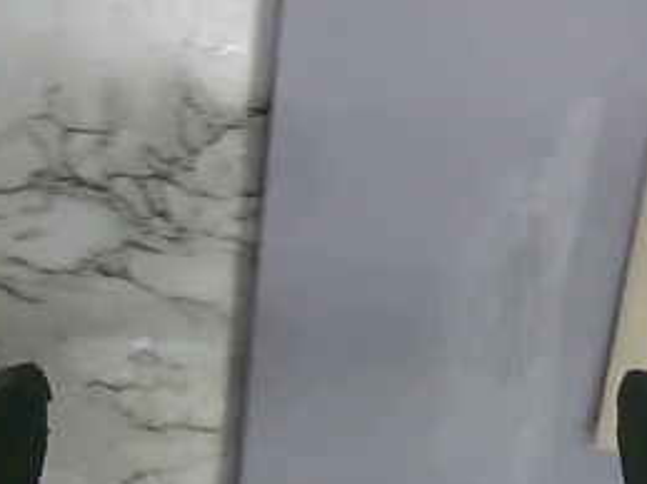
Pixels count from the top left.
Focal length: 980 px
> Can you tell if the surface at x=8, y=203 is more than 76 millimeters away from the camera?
yes
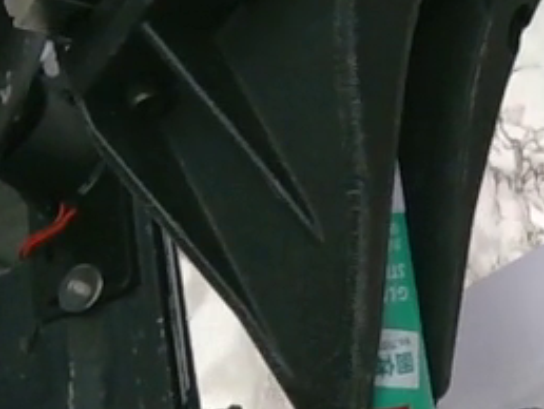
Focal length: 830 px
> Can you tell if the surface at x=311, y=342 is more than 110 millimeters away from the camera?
yes
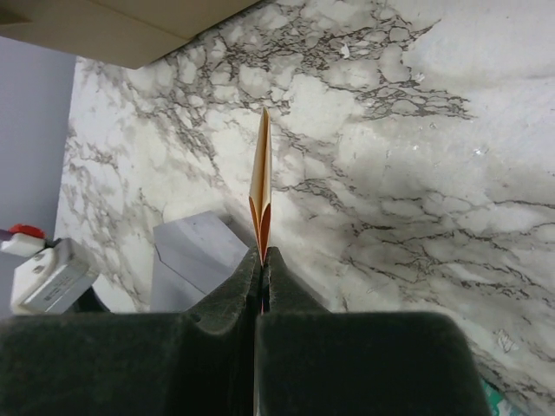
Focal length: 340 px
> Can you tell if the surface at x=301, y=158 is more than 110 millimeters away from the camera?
yes
